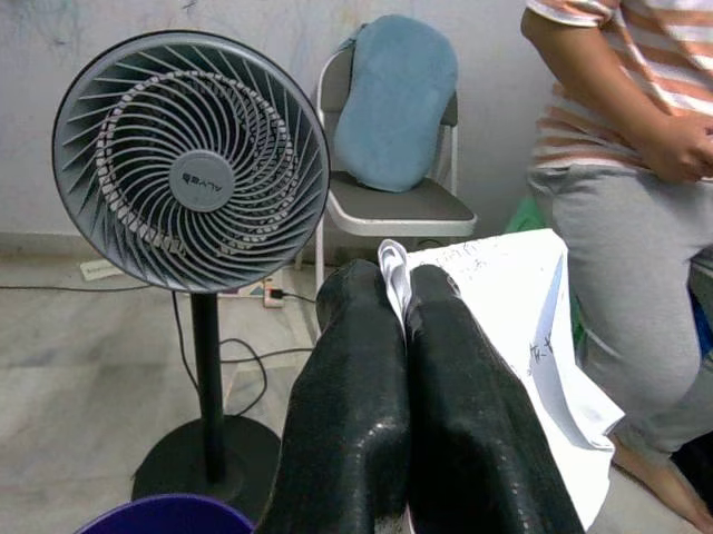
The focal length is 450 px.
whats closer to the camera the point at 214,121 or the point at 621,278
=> point at 214,121
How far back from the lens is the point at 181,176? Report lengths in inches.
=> 17.1
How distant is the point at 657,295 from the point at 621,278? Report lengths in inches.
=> 2.0
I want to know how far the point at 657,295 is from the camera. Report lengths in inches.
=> 25.7
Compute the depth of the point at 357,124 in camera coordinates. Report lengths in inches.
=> 46.2
